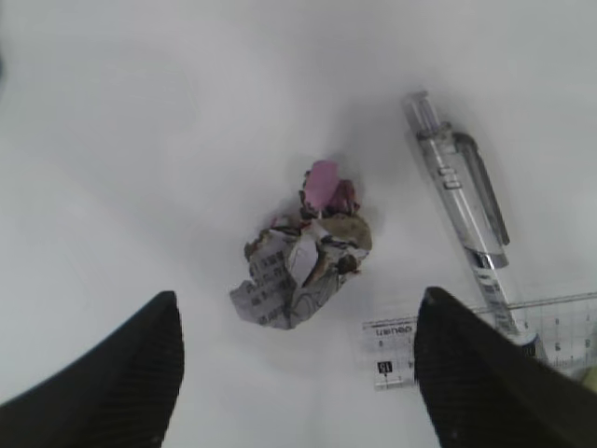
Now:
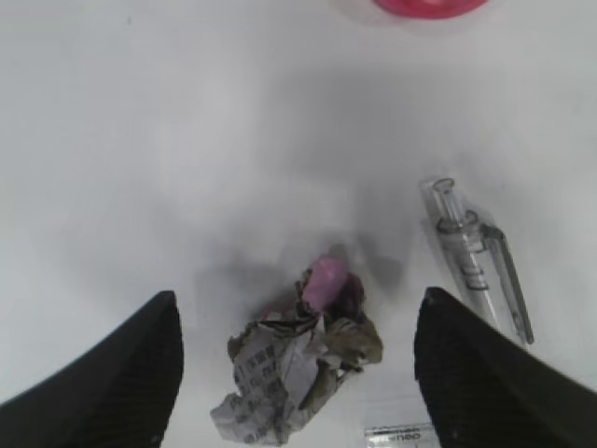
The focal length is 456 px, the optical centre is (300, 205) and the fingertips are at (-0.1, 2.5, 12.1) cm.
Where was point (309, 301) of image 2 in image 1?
[309, 201]
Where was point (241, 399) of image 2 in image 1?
[255, 288]
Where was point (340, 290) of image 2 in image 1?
[334, 189]
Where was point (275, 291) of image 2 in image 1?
[282, 204]
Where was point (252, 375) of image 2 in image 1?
[265, 272]
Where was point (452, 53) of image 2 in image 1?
out of view
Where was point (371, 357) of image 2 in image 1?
[362, 244]
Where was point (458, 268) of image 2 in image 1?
[436, 171]
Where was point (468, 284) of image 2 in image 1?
[445, 184]
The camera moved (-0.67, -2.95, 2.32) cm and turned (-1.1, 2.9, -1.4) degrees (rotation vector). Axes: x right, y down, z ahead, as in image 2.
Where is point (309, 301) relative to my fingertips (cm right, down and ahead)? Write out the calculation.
Same point in image 1: (309, 201)
Lens distortion: small
Corrected for the turn = (309, 201) rotated by (1.1, -2.9, 1.4) degrees = (286, 192)
Shift in y = 192 − 301 = -109 px
Pixels from centre = 192 − 205 = -13 px
Depth = (focal length × move down − pixels from centre × move ahead) ÷ shift = (456 × (-2.95) − (-13) × 2.32) ÷ (-109) = (-1345.2 − (-30.16)) ÷ (-109) = -1315.04 ÷ (-109) = 12.1 cm
Right of the camera = (x − centre x) × depth ÷ focal length = (309 − 300) × 12.1 ÷ 456 = 0.2 cm
Down from the camera = (y − centre y) × depth ÷ focal length = (301 − 205) × 12.1 ÷ 456 = 2.5 cm
From the fingertips = (right, down, depth) − fingertips = (0.2, 2.5, 12.1) − (-0.1, 2.5, 12.1) = (0.3, 0.0, 0.0) cm
Is that point where the fingertips would close? yes
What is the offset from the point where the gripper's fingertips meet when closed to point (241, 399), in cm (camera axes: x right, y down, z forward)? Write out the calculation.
Same point in image 1: (255, 288)
Lens distortion: small
Corrected for the turn = (255, 288) rotated by (1.1, -2.9, 1.4) degrees = (230, 278)
Shift in y = 278 − 399 = -121 px
Pixels from centre = 278 − 205 = 73 px
Depth = (focal length × move down − pixels from centre × move ahead) ÷ shift = (456 × (-2.95) − 73 × 2.32) ÷ (-121) = (-1345.2 − 169.36) ÷ (-121) = -1514.56 ÷ (-121) = 12.5 cm
Right of the camera = (x − centre x) × depth ÷ focal length = (241 − 300) × 12.5 ÷ 456 = -1.6 cm
Down from the camera = (y − centre y) × depth ÷ focal length = (399 − 205) × 12.5 ÷ 456 = 5.3 cm
From the fingertips = (right, down, depth) − fingertips = (-1.6, 5.3, 12.5) − (-0.1, 2.5, 12.1) = (-1.5, 2.8, 0.4) cm
Is that point where the fingertips would close? no
